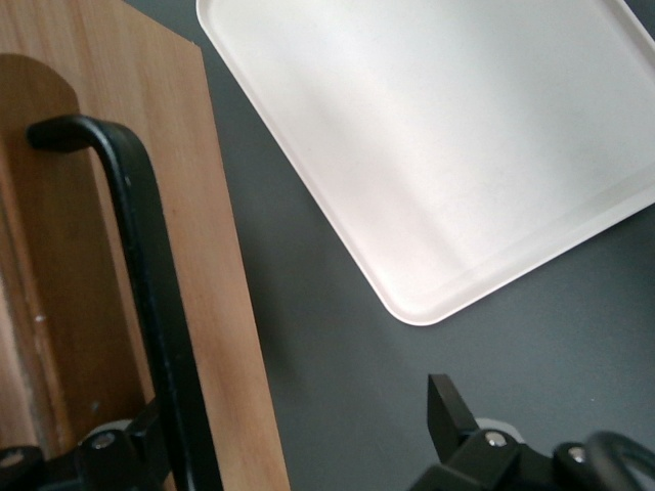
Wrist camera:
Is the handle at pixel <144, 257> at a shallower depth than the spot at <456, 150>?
yes
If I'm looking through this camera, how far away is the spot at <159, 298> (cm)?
about 10cm
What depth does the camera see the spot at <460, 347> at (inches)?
about 14in
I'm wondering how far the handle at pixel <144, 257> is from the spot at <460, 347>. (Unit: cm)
about 31cm
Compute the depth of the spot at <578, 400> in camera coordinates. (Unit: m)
about 0.33m
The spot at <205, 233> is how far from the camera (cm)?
about 18cm
